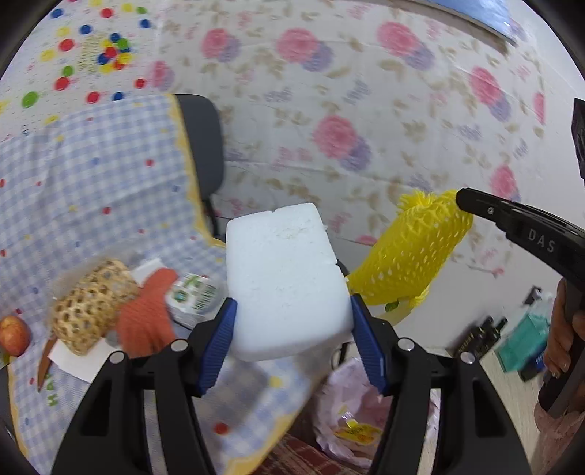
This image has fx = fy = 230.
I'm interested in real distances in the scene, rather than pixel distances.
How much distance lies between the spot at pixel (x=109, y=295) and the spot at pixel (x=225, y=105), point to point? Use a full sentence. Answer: The spot at pixel (x=225, y=105) lies at a distance from the spot at pixel (x=109, y=295) of about 562 mm.
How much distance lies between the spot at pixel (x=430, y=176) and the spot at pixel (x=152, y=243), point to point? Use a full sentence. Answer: The spot at pixel (x=152, y=243) lies at a distance from the spot at pixel (x=430, y=176) of about 669 mm.
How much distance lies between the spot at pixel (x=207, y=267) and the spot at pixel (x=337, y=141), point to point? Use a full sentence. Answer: The spot at pixel (x=337, y=141) lies at a distance from the spot at pixel (x=207, y=267) of about 416 mm.
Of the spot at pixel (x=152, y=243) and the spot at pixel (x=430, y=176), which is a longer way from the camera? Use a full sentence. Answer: Measured from the camera, the farther of the spot at pixel (x=152, y=243) and the spot at pixel (x=430, y=176) is the spot at pixel (x=430, y=176).
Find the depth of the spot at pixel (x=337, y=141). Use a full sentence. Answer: From the viewpoint of this photo, the spot at pixel (x=337, y=141) is 506 mm away.
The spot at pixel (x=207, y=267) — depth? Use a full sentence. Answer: Measured from the camera, the spot at pixel (x=207, y=267) is 398 mm away.
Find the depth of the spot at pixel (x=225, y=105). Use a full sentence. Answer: The spot at pixel (x=225, y=105) has a depth from the camera of 526 mm.
